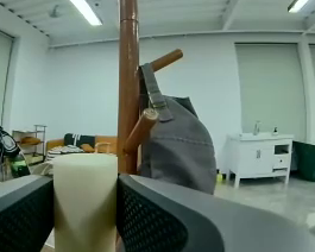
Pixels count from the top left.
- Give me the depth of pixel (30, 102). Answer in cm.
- Looks like 305.8 cm.
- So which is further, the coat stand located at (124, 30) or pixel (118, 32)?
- Looks like pixel (118, 32).
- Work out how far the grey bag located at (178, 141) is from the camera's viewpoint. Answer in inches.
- Maybe 9.4 in.
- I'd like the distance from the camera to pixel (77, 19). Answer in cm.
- The camera is 276.4 cm from pixel (77, 19).
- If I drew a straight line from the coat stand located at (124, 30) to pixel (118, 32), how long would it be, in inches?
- Close to 140.0 in.
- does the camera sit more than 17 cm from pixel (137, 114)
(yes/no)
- Yes.
